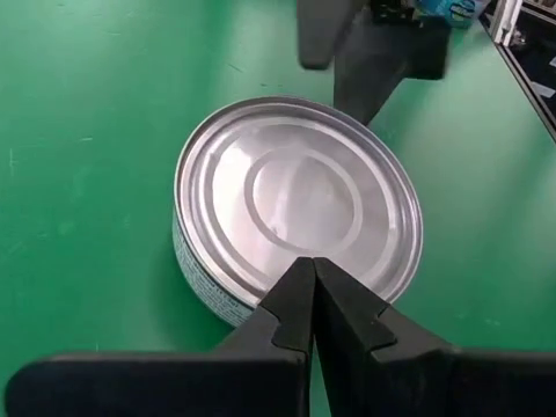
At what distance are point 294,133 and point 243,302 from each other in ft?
0.241

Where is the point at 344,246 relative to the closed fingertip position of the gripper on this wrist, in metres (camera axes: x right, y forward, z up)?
(0.012, 0.022, 0.007)

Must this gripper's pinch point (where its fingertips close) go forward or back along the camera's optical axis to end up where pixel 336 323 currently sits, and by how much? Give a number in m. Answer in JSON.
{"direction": "back", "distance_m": 0.034}

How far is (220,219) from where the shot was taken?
12.6cm

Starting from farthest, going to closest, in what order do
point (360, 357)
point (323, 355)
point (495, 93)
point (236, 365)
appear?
point (495, 93) > point (323, 355) > point (360, 357) > point (236, 365)

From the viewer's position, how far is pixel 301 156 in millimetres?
149

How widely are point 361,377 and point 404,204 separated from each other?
0.096 m

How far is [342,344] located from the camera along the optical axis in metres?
0.072

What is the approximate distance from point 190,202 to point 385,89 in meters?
0.136

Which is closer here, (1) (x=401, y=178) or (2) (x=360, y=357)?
(2) (x=360, y=357)

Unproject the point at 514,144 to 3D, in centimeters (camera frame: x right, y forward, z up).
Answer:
(22.0, 34.3, 6.0)

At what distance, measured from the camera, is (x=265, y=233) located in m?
0.127

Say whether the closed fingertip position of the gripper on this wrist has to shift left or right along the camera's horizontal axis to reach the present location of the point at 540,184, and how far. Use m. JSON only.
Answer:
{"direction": "right", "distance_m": 0.214}

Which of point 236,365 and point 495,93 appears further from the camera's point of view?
point 495,93

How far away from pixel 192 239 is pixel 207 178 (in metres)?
0.024

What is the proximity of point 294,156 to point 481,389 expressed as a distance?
0.395 ft

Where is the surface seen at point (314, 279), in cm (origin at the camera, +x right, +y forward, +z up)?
(0.9, 8.9, -1.7)

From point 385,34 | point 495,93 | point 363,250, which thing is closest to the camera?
point 363,250

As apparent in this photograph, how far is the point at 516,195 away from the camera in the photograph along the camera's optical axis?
0.297 m

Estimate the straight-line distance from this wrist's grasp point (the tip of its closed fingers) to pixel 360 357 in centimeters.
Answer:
4.8

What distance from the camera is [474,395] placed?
0.035 m

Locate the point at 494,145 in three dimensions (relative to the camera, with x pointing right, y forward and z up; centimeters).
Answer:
(19.3, 33.1, 5.6)

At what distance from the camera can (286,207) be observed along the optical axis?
0.136 metres

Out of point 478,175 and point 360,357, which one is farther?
point 478,175

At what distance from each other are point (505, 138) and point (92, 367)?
0.393 m

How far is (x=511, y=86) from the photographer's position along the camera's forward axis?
0.411 m

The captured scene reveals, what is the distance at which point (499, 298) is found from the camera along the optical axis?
22.9 cm
